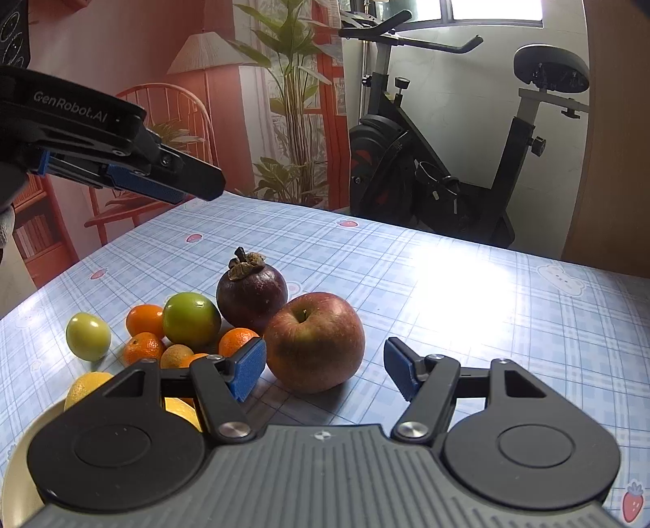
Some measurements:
The depth at the surface at (74,378) is 202 millimetres.
A string stretched from the surface at (355,196) to the surface at (332,410) would measure 1181 millimetres.
Comparing the surface at (99,243) with the surface at (330,376), the object at greater depth is the surface at (99,243).
The distance from the camera to the surface at (332,410) is 186 millimetres.
From where the picture was taken, the surface at (276,247) is about 380 millimetres away.
Between the surface at (439,392) and the surface at (355,196), the one that lies farther from the camera is the surface at (355,196).
The straight-line distance between the surface at (330,376) and the surface at (99,243) is 950 millimetres.
